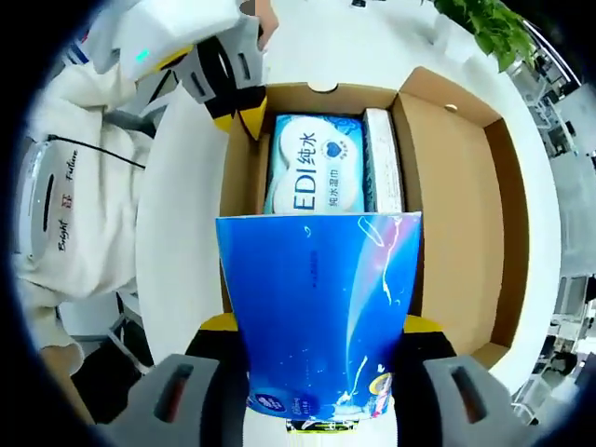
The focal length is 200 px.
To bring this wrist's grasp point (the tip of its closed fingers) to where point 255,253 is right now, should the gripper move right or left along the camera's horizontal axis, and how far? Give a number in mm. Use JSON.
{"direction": "left", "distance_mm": 36}

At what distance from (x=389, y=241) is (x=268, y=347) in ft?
0.232

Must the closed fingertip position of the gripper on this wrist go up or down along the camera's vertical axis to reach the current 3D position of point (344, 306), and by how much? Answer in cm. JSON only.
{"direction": "up", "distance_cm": 2.3}

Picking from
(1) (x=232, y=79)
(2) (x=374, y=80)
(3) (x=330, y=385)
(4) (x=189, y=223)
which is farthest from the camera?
(4) (x=189, y=223)

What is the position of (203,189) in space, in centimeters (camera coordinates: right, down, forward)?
(-14.3, -4.9, 22.7)

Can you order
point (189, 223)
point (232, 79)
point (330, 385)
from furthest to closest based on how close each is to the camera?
point (189, 223) → point (232, 79) → point (330, 385)

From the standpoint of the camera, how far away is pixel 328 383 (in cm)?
7.0

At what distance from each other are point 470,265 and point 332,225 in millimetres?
163

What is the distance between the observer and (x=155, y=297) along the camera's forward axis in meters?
0.210

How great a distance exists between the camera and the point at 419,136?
0.474ft

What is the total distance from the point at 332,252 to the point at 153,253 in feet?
0.922

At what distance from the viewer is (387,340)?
7.2 cm

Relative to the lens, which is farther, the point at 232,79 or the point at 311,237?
the point at 232,79

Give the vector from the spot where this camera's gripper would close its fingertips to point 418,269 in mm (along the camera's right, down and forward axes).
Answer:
(74, -21, 11)

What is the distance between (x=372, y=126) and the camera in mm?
170

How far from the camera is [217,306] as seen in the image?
0.214 metres

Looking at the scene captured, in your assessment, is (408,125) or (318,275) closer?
(318,275)

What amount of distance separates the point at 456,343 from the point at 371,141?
0.744 ft

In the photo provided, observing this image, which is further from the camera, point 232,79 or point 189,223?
point 189,223

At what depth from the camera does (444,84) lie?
0.123m

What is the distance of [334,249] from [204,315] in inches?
9.04

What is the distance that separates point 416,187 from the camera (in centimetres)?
14.4

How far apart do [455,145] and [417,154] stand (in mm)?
64

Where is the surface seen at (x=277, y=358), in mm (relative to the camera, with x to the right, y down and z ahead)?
(-16, 60, 74)

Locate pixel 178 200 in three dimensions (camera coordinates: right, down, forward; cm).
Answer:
(-18.6, -3.6, 22.5)

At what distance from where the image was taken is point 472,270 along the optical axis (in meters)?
0.142

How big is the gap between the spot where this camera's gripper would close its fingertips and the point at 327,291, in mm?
60
